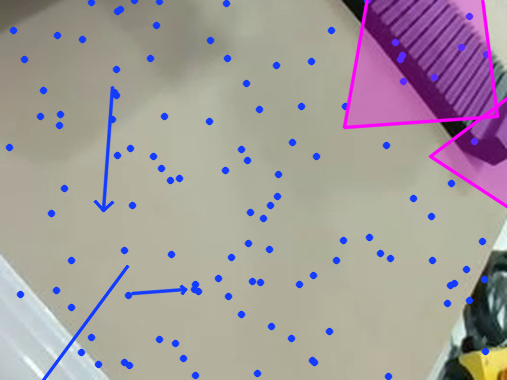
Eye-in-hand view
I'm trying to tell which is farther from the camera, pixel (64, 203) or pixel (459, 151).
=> pixel (459, 151)
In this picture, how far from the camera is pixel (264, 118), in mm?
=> 606
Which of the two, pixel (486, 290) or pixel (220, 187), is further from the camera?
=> pixel (486, 290)
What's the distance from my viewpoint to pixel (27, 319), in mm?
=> 317
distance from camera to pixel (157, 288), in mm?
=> 477
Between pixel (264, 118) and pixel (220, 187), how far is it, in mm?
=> 92
